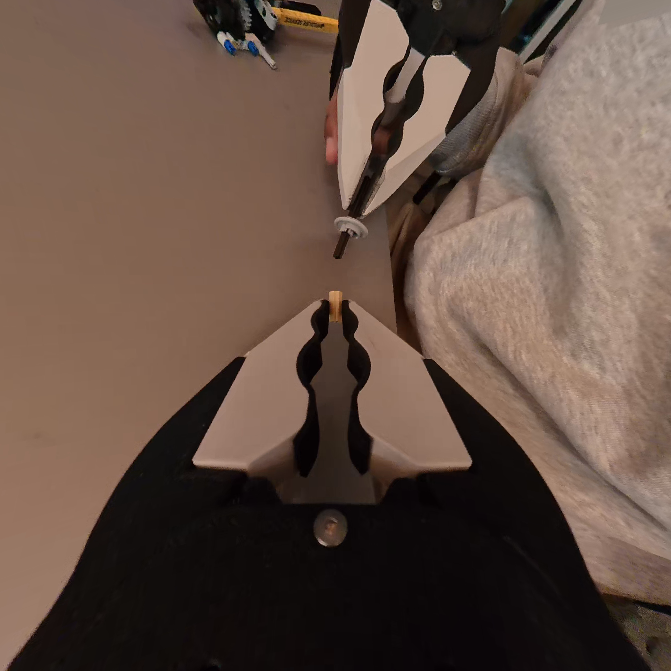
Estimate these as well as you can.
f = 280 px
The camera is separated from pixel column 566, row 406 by 15.7cm.
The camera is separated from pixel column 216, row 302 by 15.6cm.
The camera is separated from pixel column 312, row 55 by 29.6cm.
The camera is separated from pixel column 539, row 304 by 17.2cm.
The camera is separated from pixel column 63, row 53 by 17.2cm.
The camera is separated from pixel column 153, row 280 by 14.6cm.
